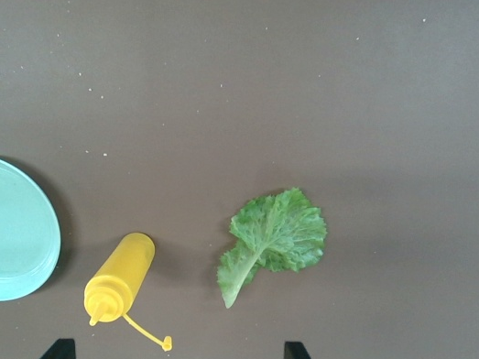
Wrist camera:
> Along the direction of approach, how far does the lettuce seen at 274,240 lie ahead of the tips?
286 millimeters
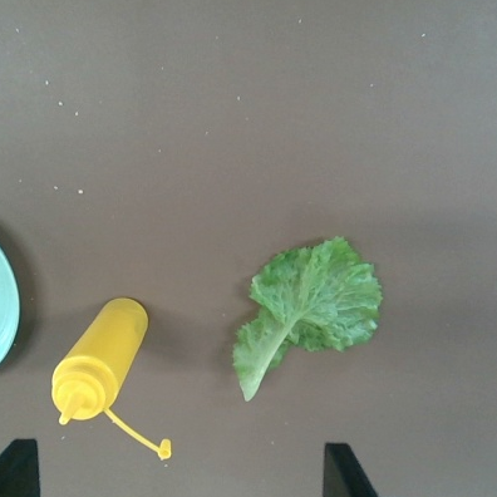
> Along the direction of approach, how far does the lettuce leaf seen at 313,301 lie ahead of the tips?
288 millimeters
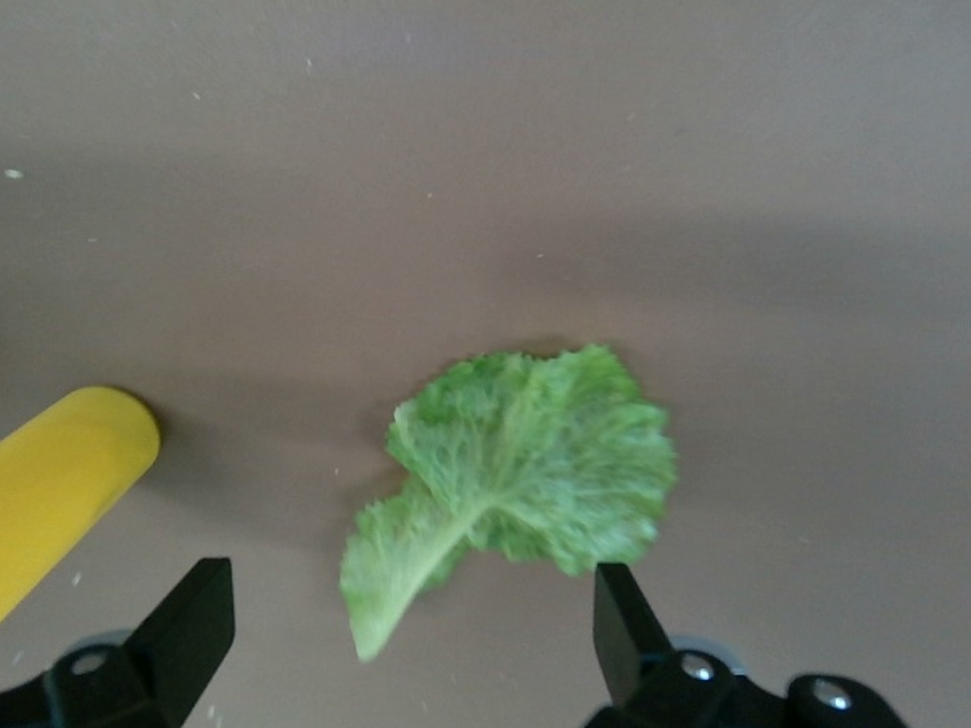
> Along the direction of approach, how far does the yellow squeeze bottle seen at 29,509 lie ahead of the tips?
46 millimeters
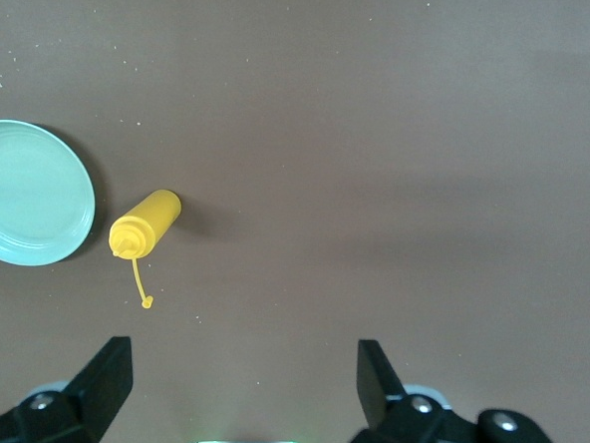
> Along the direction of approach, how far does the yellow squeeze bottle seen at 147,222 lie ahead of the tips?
248 millimeters
